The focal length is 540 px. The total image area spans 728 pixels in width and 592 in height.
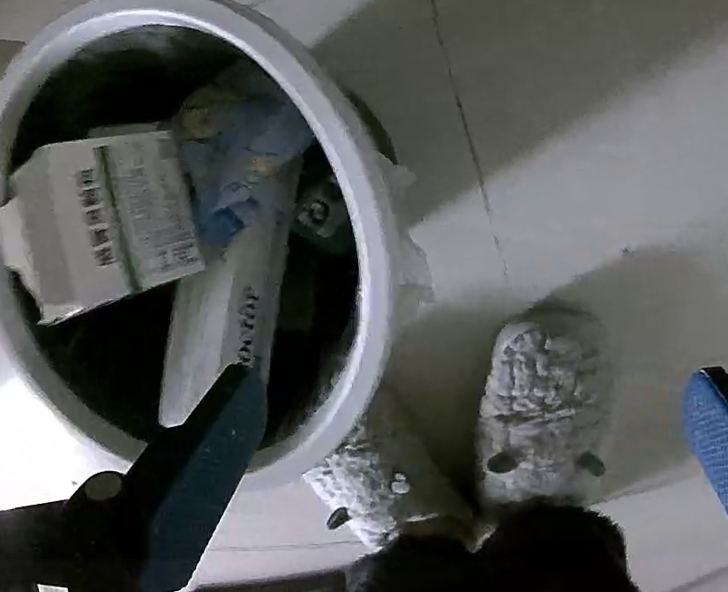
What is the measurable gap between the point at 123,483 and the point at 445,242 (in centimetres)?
41.7

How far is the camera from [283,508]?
0.633 m

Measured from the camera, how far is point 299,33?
43.9cm

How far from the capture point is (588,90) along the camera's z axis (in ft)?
1.331

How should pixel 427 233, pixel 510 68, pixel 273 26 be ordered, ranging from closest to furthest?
pixel 273 26 → pixel 510 68 → pixel 427 233

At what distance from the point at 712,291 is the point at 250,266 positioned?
0.420 metres

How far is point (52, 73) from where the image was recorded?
0.232 meters

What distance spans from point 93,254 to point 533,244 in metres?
0.362

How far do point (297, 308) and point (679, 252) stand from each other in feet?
1.117

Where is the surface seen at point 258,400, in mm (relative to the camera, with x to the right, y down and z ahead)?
(-24, 24, 122)

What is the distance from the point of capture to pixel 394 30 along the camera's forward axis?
422mm

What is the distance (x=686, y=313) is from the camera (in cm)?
45.4

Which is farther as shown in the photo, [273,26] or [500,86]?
[500,86]

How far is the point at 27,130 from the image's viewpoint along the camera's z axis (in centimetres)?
25.3

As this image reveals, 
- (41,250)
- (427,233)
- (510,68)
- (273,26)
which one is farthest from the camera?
(427,233)

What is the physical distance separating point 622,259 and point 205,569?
0.710 meters

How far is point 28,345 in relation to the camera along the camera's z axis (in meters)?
0.283

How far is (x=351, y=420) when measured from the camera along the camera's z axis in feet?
0.783

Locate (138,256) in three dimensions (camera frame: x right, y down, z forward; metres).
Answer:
(-0.109, -0.016, 0.245)

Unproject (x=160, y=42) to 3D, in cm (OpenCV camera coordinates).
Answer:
(-10.7, -11.9, 23.6)

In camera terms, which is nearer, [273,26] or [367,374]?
[273,26]

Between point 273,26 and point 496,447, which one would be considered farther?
point 496,447

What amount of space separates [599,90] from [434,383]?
1.031 feet
